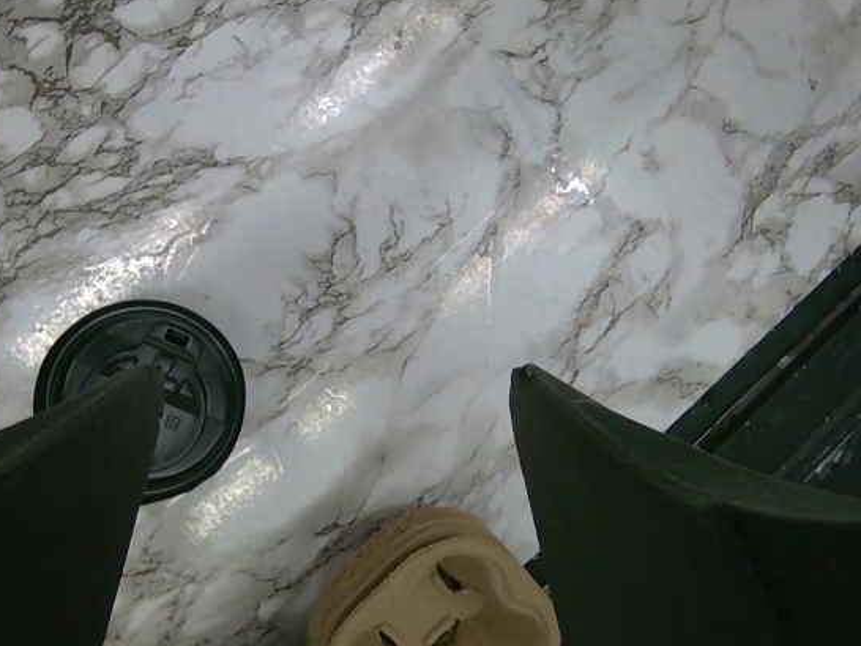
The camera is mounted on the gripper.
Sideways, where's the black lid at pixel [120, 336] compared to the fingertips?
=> The left-right offset of the black lid at pixel [120, 336] with respect to the end effector is 10.5 cm left.
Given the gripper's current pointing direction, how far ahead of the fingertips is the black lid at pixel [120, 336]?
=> The forward offset of the black lid at pixel [120, 336] from the gripper's fingertips along the approach axis is 8.9 cm.
